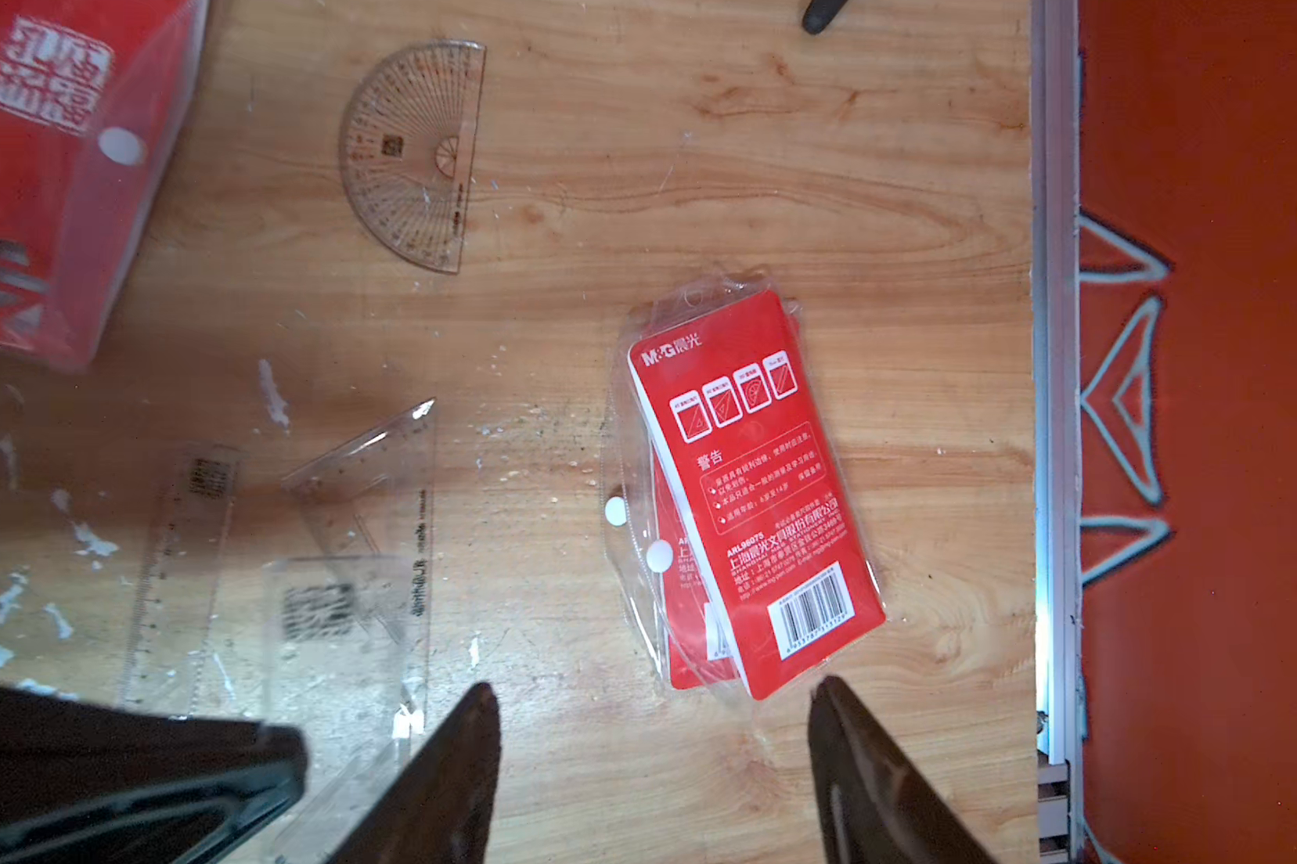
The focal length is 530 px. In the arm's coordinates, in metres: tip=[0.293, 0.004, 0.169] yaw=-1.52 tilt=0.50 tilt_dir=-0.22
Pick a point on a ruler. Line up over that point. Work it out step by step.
Ruler: at (161, 666)
Spot straight below the gripper: (614, 529)
Gap right in the image ≈ -0.191 m
Gap up in the image ≈ -0.050 m
Image right, in the arm's axes = (cos(yaw), sin(yaw)) = (cos(-1.52), sin(-1.52)) = (0.051, -0.999)
Image up, in the arm's axes = (-sin(yaw), cos(yaw)) = (0.999, 0.051)
Move = gap right × image right + gap up × image up = -0.191 × (0.051, -0.999) + (-0.050) × (0.999, 0.051) = (-0.060, 0.188) m
Target = tip + move = (0.293, 0.004) + (-0.060, 0.188) = (0.233, 0.192) m
Length of the move = √((-0.060)² + 0.188²) = 0.197 m
Lined up to begin with (within 0.02 m)? 0.197 ≥ 0.02, so no
